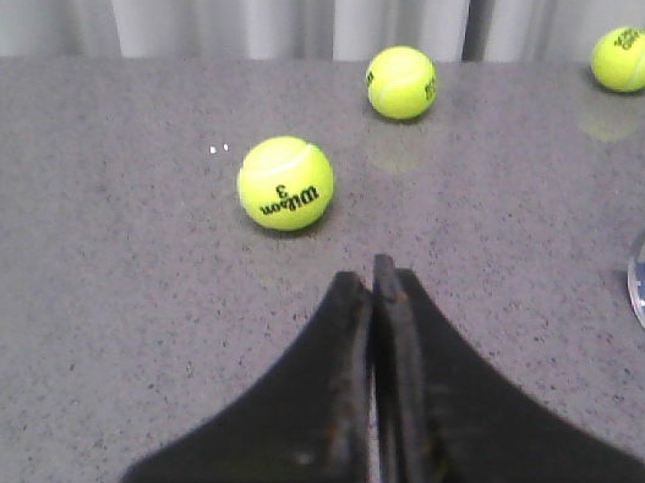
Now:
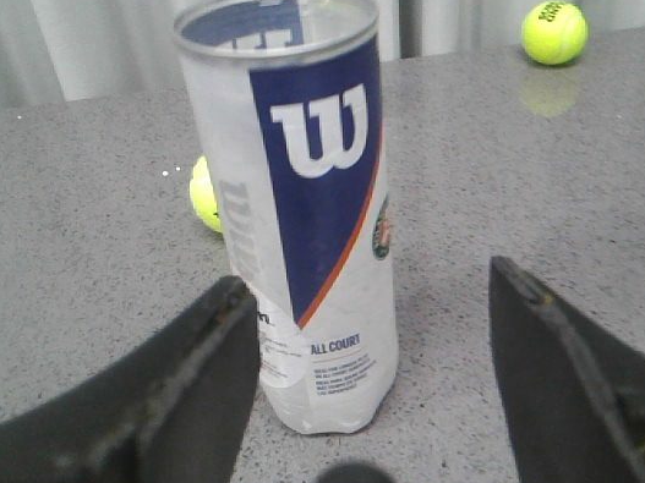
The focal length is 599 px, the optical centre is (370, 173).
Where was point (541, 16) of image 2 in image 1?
[617, 42]
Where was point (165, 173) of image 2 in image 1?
[213, 149]
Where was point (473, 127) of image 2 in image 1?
[527, 148]
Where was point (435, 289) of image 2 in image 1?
[469, 320]
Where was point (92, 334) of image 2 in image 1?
[126, 310]
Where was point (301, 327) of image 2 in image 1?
hidden
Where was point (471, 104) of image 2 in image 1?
[528, 122]
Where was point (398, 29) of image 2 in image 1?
[463, 30]
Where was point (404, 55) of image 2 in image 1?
[465, 58]
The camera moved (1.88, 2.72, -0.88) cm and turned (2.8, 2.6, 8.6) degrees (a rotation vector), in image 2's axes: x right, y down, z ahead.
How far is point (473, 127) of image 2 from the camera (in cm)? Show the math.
Same point in image 1: (527, 148)
Lens distortion: small
With the camera's turn undone = (527, 148) rotated by (-2.8, -2.6, -8.6) degrees = (495, 156)
Shift in y = 156 - 127 = 29 px
Pixels from centre = 156 - 173 = -17 px
Depth = (focal length * move down - pixels from centre * move ahead) / shift = (599 * 2.72 - (-17) * (-0.88)) / 29 = (1629.28 - 14.96) / 29 = 1614.32 / 29 = 55.7 cm
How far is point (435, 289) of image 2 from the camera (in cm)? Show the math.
Same point in image 1: (469, 320)
Lens distortion: small
With the camera's turn undone = (469, 320) rotated by (-2.8, -2.6, -8.6) degrees = (466, 336)
Shift in y = 336 - 289 = 47 px
Pixels from centre = 336 - 173 = 163 px
Depth = (focal length * move down - pixels from centre * move ahead) / shift = (599 * 2.72 - 163 * (-0.88)) / 47 = (1629.28 - (-143.44)) / 47 = 1772.72 / 47 = 37.7 cm
